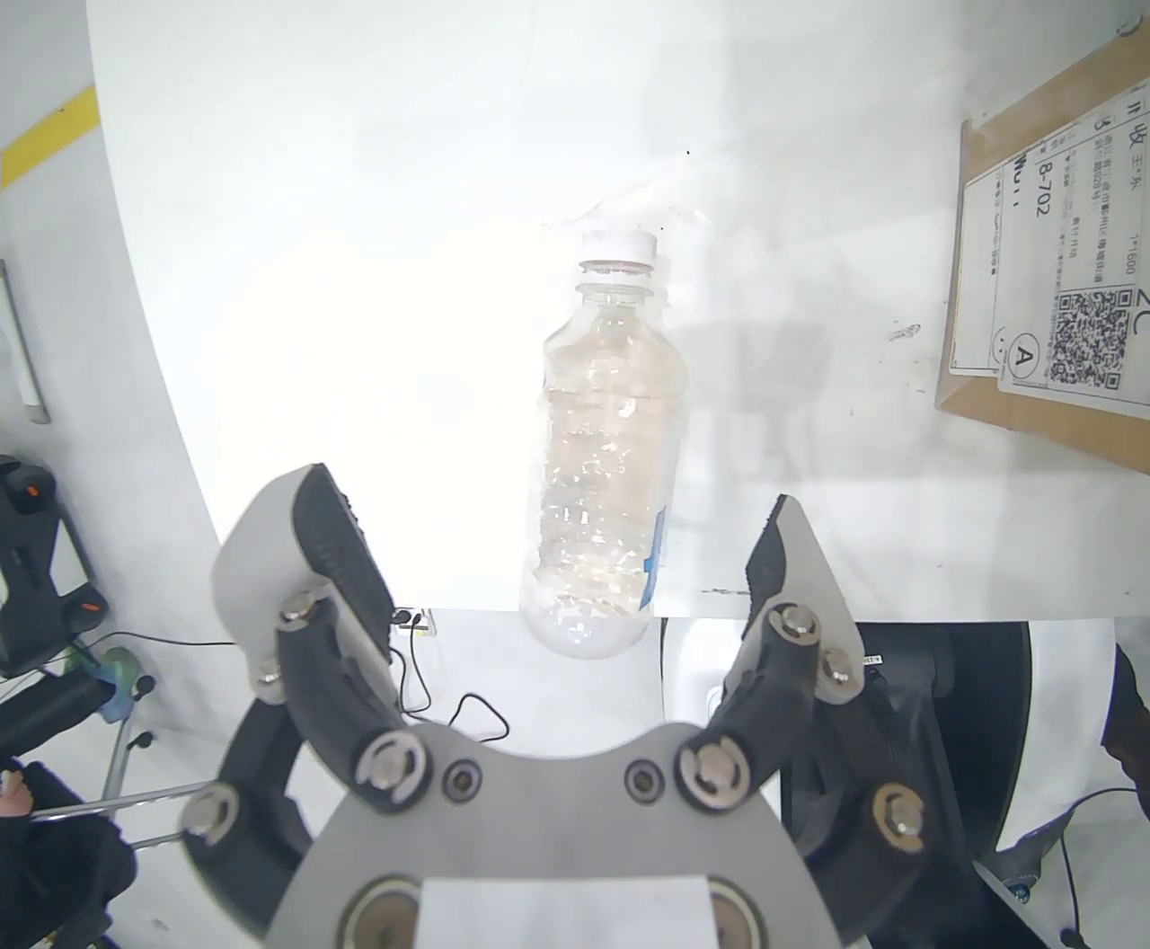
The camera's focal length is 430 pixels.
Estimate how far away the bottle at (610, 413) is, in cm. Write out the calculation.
Physical span ≈ 17.5 cm
Endpoints: (587, 657), (628, 231)
Span in the image = √((628 - 587)² + (657 - 231)²) = 428 px
Depth = focal length · physical span / span in the image = 430 · 17.5 / 428 = 17.6 cm
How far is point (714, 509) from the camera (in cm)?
22.4
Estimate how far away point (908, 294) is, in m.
0.177
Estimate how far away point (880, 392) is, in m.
0.191
